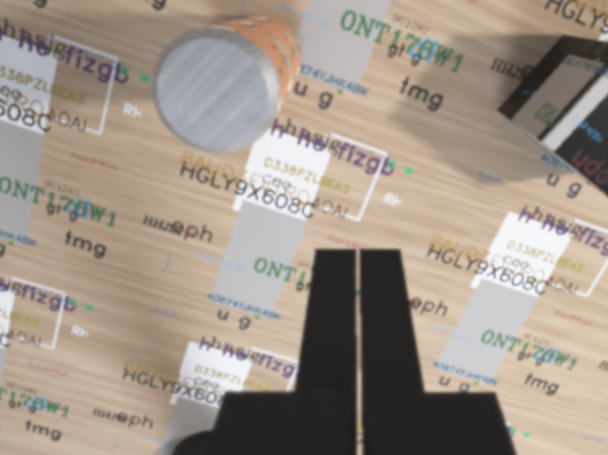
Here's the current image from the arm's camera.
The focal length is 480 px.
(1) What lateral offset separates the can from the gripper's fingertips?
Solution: That's 5.4 cm to the left.
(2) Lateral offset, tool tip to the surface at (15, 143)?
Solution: That's 24.1 cm to the left.
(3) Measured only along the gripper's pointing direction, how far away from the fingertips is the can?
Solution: Approximately 6.9 cm.
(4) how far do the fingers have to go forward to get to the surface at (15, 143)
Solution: Estimated 19.5 cm.
